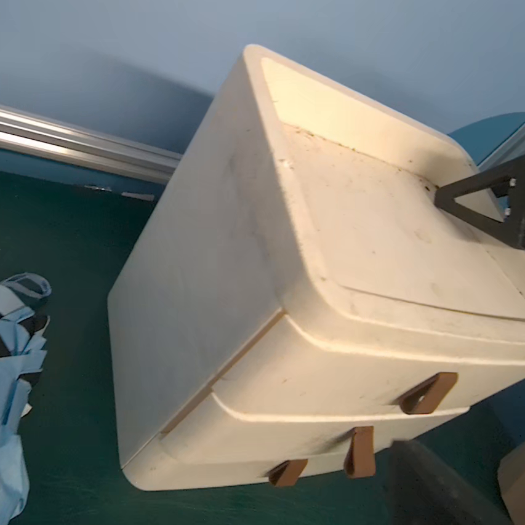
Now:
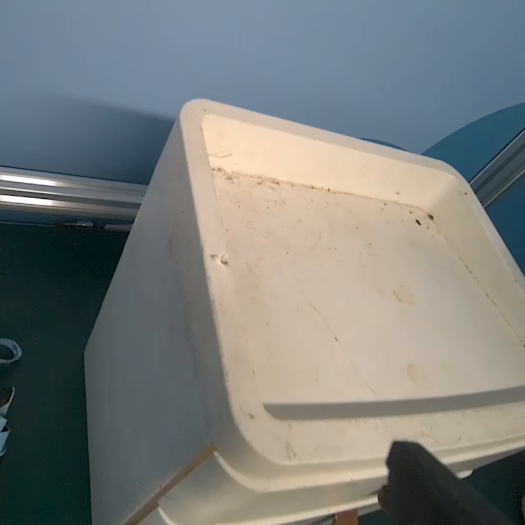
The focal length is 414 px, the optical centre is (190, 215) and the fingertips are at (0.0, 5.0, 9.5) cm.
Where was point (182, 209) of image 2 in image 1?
[246, 129]
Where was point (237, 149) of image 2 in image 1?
[283, 97]
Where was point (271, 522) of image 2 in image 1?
[306, 418]
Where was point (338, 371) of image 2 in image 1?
[378, 274]
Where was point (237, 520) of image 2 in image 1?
[278, 412]
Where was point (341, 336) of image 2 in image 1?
[377, 251]
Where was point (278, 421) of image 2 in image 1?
[343, 288]
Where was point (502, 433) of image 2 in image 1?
[512, 339]
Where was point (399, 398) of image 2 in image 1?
[428, 303]
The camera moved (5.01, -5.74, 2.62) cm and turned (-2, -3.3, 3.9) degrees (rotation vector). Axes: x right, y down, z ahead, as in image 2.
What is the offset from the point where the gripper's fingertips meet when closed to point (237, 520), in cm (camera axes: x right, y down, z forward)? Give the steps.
In image 1: (278, 412)
Lens distortion: small
With the camera's turn undone = (278, 412) rotated by (2, 3.3, -3.9) degrees = (314, 390)
Shift in y = 390 - 520 = -130 px
Pixels from centre = 390 - 215 = 175 px
Depth = (focal length * move down - pixels from centre * move ahead) / shift = (414 * (-5.74) - 175 * 2.62) / (-130) = (-2376.36 - 458.5) / (-130) = -2834.86 / (-130) = 21.8 cm
Right of the camera: about 2.5 cm
Down from the camera: about 14.9 cm
Offset = (right, down, depth) - fingertips = (2.5, 14.9, 21.8) - (0.0, 5.0, 9.5) = (2.5, 9.9, 12.3) cm
Between the fingers? no
